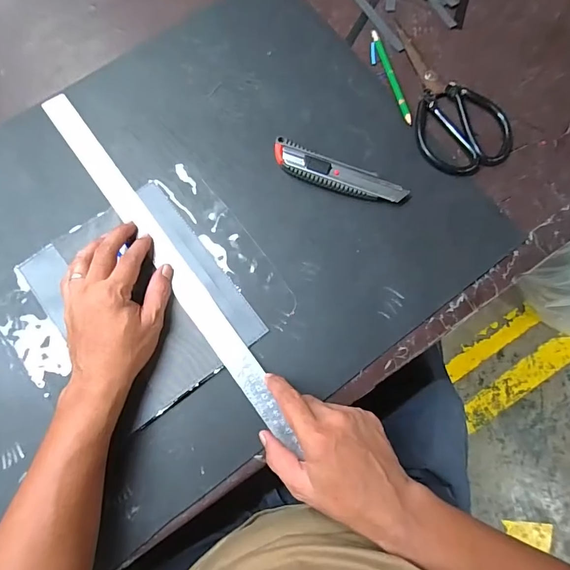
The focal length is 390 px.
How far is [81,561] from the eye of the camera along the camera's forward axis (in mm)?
319

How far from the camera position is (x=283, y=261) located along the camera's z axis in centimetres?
43.0

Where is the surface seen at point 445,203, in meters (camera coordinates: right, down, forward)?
(0.183, -0.093, 0.444)

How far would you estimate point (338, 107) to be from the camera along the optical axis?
1.547 ft

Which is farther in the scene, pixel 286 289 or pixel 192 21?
pixel 192 21

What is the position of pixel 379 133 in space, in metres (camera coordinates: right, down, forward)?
(0.112, -0.179, 0.461)

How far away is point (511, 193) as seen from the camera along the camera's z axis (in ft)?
1.490

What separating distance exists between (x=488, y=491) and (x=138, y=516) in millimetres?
1083

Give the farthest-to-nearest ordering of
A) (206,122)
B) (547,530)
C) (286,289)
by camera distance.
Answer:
(547,530), (206,122), (286,289)

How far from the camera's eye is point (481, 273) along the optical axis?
42.8cm

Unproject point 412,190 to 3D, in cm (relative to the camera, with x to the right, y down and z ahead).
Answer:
(14.6, -10.8, 44.8)

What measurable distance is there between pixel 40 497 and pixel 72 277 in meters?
0.193

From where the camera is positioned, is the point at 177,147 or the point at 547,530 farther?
the point at 547,530

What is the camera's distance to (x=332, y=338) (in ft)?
1.335

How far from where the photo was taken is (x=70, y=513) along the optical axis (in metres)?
0.317

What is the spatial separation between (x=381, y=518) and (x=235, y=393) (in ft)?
0.554

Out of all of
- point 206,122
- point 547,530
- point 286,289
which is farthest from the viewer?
point 547,530

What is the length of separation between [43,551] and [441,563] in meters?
0.306

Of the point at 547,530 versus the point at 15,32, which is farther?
the point at 547,530

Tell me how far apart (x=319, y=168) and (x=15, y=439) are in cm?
42.2

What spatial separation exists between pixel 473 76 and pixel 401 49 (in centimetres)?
9.6

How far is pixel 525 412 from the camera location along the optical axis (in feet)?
3.746

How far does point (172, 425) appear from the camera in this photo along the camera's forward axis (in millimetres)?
389
